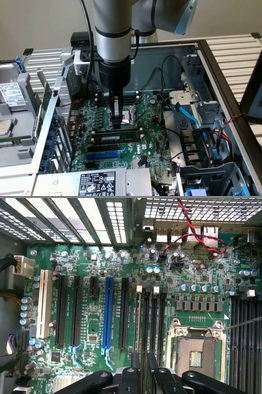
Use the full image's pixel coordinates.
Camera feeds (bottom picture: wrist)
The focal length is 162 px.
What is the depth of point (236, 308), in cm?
20.6
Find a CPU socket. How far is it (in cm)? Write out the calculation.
Position in the image: (199, 352)
Endpoints: (166, 348), (225, 351)
Size in the image = sqrt((225 - 166)^2 + (351 - 348)^2) = 59 px
Actual size ≈ 7.7 cm
Distance from the camera = focal length * actual size / size in the image = 162 * 7.7 / 59 = 21.1 cm
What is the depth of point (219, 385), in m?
0.083
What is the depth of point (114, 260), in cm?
21.5
